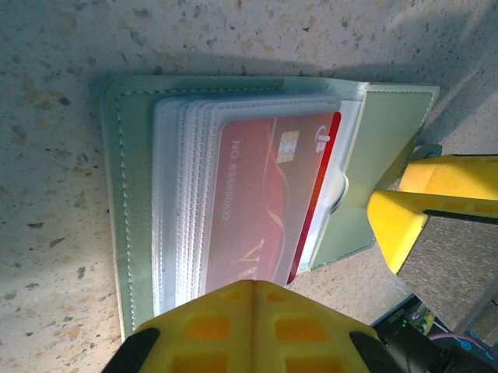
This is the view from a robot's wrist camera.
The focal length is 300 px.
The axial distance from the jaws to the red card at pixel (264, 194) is 27 millimetres.
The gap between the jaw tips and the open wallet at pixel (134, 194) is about 47 millimetres.
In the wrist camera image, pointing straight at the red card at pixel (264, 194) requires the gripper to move up.
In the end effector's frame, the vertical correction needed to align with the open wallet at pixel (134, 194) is 31 millimetres up.
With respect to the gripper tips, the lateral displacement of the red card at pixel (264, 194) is 4 millimetres right.
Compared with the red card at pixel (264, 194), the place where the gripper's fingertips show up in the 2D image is lower.
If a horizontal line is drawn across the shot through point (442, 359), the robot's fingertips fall above it.
